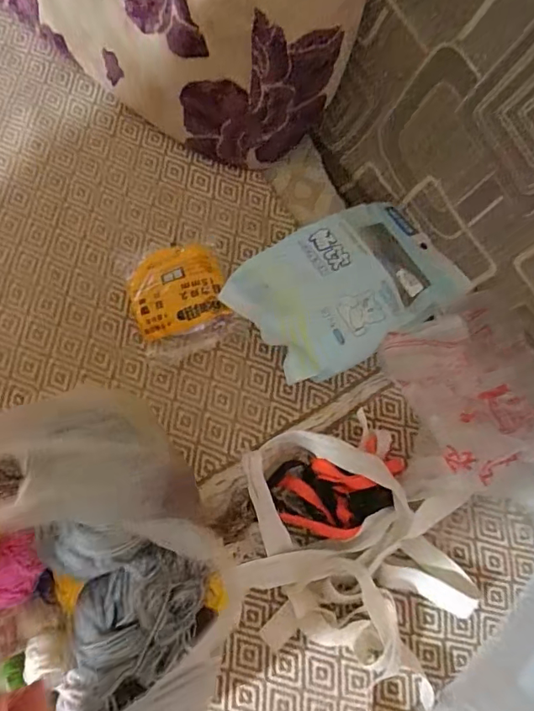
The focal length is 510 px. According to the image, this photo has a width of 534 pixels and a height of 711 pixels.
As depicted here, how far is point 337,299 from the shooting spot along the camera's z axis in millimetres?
512

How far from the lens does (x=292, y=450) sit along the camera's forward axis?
52.1 centimetres

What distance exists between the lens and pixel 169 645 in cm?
36.1

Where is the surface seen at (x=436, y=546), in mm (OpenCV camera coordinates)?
(171, 193, 514)

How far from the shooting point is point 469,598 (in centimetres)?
47.9

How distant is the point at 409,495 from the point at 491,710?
0.201m

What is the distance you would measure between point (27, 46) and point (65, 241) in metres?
0.278

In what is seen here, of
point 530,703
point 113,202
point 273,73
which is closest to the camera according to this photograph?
point 530,703

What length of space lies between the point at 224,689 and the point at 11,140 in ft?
2.113

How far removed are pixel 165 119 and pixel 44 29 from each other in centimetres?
20.5

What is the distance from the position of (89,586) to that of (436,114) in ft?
1.754

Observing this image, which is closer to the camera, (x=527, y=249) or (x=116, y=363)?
(x=527, y=249)

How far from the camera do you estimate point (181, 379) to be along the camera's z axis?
556 mm

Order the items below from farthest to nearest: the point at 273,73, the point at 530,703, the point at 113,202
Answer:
the point at 113,202
the point at 273,73
the point at 530,703

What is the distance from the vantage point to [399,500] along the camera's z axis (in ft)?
1.563

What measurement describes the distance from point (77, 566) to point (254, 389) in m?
0.258

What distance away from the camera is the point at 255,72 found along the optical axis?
21.15 inches

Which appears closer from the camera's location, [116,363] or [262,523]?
[262,523]

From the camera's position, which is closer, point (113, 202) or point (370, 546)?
point (370, 546)

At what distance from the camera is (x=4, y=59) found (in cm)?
64.6

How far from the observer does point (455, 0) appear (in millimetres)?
465

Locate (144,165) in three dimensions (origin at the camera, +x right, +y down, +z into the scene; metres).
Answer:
(-0.150, -0.232, 0.622)

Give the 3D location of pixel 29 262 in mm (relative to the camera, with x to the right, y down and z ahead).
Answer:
(-270, -105, 579)
